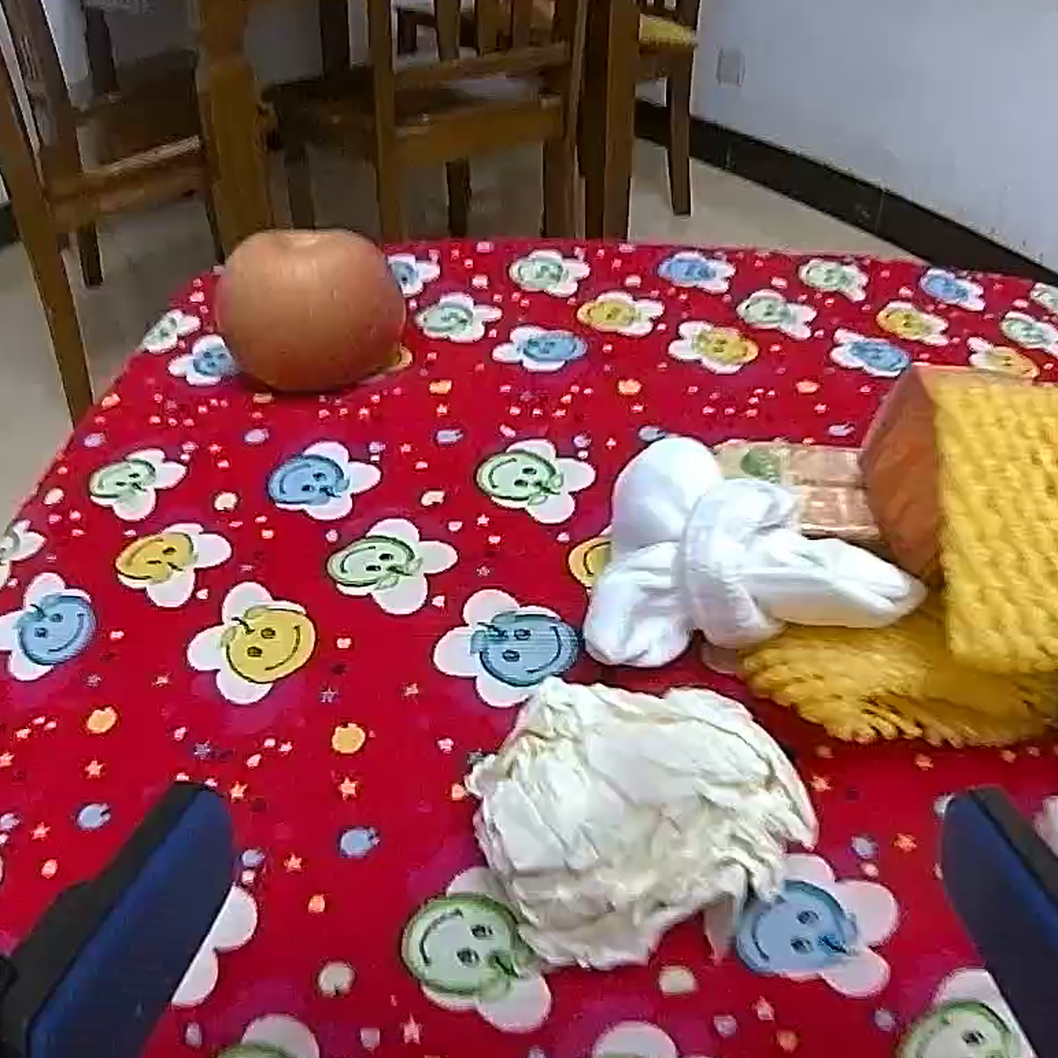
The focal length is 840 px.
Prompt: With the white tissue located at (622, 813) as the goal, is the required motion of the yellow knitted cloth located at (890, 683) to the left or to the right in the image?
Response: left

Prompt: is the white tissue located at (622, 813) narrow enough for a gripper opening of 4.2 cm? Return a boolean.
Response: False

